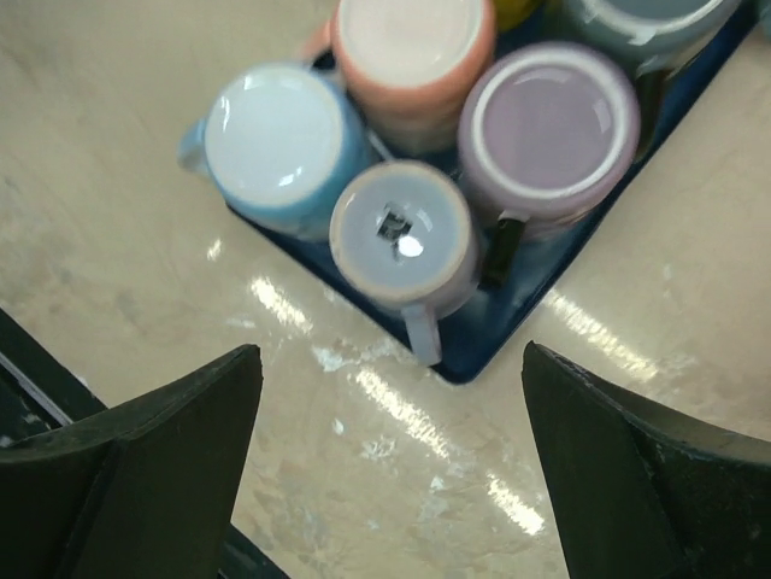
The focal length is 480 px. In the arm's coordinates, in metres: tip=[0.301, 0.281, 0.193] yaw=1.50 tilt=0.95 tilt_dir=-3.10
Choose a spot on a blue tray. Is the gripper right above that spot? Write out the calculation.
Blue tray: pixel (475, 332)
Going straight down, the gripper lands at: (424, 342)
Gap right in the picture: about 0.028 m
Gap up in the picture: about 0.005 m
Picture right, in the arm's axes = (cos(yaw), sin(yaw)) = (cos(1.50), sin(1.50)) = (0.071, 0.997)
Picture up, in the arm's axes = (-sin(yaw), cos(yaw)) = (-0.997, 0.071)
Move = gap right * picture right + gap up * picture up = 0.028 * (0.071, 0.997) + 0.005 * (-0.997, 0.071) = (-0.003, 0.028) m
New position = tip + move = (0.301, 0.281) + (-0.003, 0.028) = (0.298, 0.309) m
Length of the move = sqrt((-0.003)^2 + 0.028^2) = 0.028 m
Lined up (within 0.02 m)? 0.028 >= 0.02, so no
